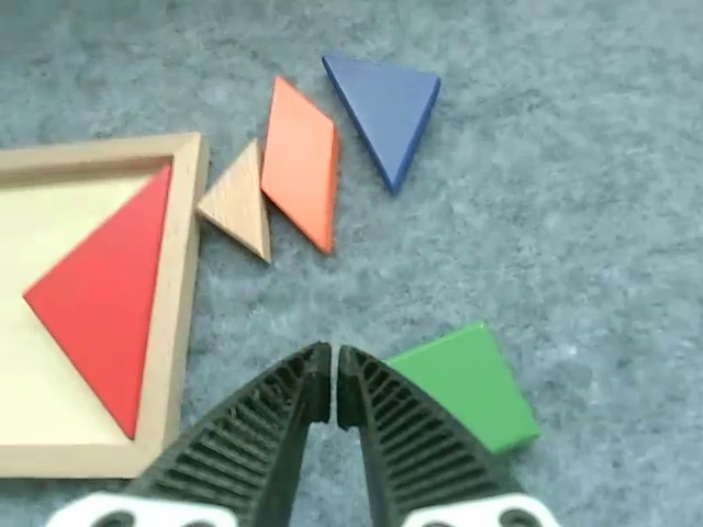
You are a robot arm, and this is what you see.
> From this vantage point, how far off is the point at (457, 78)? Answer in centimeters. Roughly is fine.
20
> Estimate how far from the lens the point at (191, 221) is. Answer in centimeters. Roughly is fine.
19
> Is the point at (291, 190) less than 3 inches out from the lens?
No
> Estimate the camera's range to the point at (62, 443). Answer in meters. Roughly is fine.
0.17
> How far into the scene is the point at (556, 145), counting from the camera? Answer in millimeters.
184
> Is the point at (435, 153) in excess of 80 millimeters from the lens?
Yes
